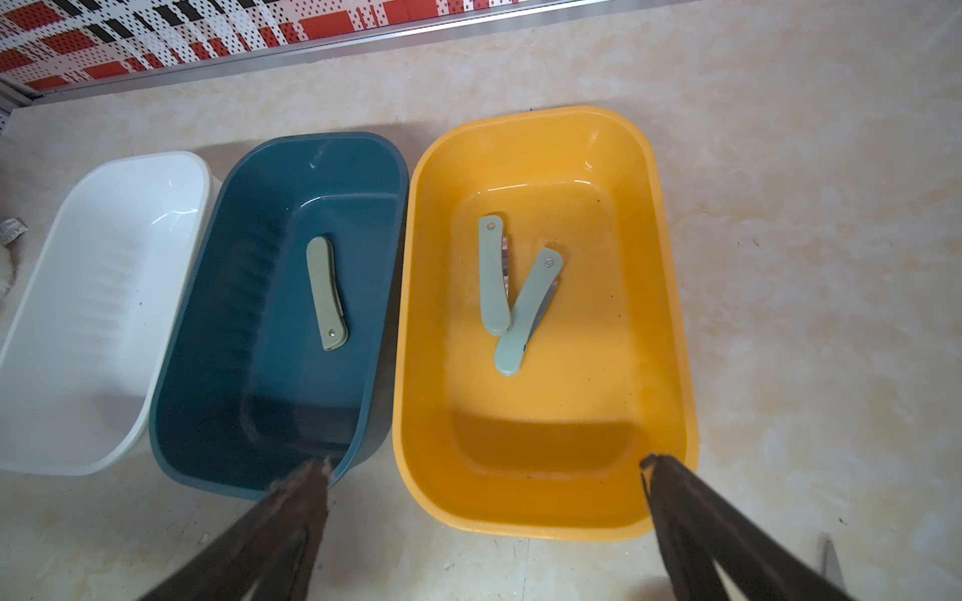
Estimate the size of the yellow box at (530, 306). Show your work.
Physical size ≈ 24.6 cm
Edges: (509, 115), (556, 538)
Apparent size = √((556 − 509)² + (538 − 115)²) = 426 px
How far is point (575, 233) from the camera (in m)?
0.278
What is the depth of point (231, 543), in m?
0.068
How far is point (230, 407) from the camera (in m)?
0.278
